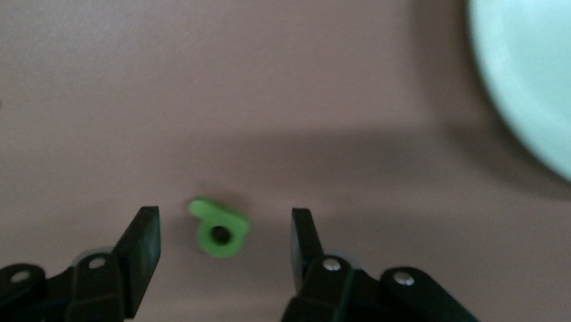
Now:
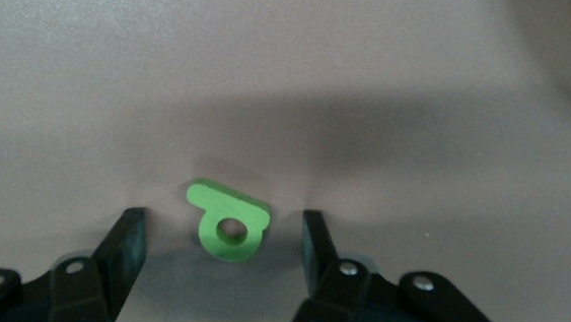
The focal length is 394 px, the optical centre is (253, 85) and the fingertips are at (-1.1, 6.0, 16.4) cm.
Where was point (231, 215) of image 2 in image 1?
[221, 224]
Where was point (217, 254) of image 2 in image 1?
[210, 251]
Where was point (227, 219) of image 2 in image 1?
[218, 227]
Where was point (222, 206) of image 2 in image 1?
[215, 217]
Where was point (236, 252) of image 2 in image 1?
[225, 250]
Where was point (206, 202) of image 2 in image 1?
[203, 214]
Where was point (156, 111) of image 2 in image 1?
[166, 144]
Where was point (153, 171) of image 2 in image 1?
[164, 188]
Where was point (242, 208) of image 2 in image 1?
[230, 219]
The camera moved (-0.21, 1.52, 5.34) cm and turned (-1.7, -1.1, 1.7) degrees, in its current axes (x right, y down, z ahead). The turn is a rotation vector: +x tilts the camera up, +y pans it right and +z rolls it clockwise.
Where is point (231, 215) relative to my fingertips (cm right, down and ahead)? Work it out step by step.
Match in image 1: (221, 224)
Lens distortion: small
With the camera's turn undone = (221, 224) rotated by (1.7, 1.1, -1.7) degrees = (233, 212)
Disparity in y = 212 - 215 = -3 px, too small to triangulate
Estimated depth ≈ 14.6 cm
Right of the camera = (x - centre x) * depth / focal length = (231 - 253) * 14.6 / 394 = -0.8 cm
Down from the camera = (y - centre y) * depth / focal length = (215 - 85) * 14.6 / 394 = 4.8 cm
From the fingertips = (right, down, depth) - fingertips = (-0.8, 4.8, 14.6) - (-1.1, 6.0, 16.4) = (0.3, -1.2, -1.8) cm
Is that point where the fingertips would close? maybe
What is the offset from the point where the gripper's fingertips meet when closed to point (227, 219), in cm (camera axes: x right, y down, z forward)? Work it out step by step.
Match in image 1: (218, 227)
Lens distortion: small
With the camera's turn undone = (218, 227) rotated by (1.7, 1.1, -1.7) degrees = (230, 215)
Disparity in y = 215 - 219 = -4 px, too small to triangulate
Estimated depth ≈ 15.3 cm
Right of the camera = (x - centre x) * depth / focal length = (227 - 253) * 15.3 / 394 = -1.0 cm
Down from the camera = (y - centre y) * depth / focal length = (219 - 85) * 15.3 / 394 = 5.2 cm
From the fingertips = (right, down, depth) - fingertips = (-1.0, 5.2, 15.3) - (-1.1, 6.0, 16.4) = (0.1, -0.8, -1.1) cm
Is that point where the fingertips would close? yes
